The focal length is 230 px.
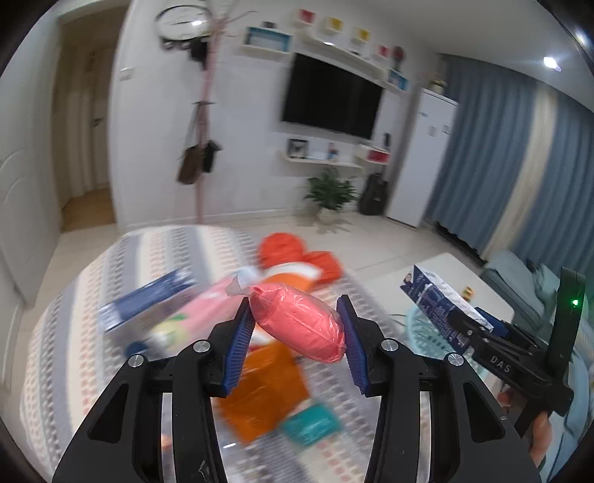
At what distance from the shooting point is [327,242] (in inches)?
76.83

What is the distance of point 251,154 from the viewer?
1710mm

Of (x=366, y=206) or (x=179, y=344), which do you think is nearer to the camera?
(x=179, y=344)

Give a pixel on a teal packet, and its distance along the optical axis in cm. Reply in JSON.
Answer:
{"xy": [312, 427], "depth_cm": 16.9}

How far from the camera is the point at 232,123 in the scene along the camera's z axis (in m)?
1.491

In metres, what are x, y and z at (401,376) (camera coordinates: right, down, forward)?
(0.034, 0.043, 0.060)

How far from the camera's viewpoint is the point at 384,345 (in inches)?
2.97

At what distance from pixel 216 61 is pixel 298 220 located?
5.236 ft

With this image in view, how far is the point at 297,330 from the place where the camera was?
3.99 inches

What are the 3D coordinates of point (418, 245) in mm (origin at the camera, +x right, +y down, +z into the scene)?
(1335, -12, 2246)

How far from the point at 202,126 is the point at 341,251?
141.0 cm

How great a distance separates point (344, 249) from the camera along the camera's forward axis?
1895 mm

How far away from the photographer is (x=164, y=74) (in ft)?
3.327

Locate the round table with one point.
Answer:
[74, 334]

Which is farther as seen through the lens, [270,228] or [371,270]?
[270,228]

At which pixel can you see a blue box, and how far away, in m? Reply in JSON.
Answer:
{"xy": [149, 301], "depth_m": 0.202}

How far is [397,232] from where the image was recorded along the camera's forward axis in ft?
7.826

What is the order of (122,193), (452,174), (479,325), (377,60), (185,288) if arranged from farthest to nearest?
(452,174), (377,60), (122,193), (185,288), (479,325)

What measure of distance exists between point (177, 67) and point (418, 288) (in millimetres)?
1772

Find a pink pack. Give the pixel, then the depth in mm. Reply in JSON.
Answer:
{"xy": [201, 308], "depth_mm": 223}

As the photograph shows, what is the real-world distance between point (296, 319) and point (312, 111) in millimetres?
1944
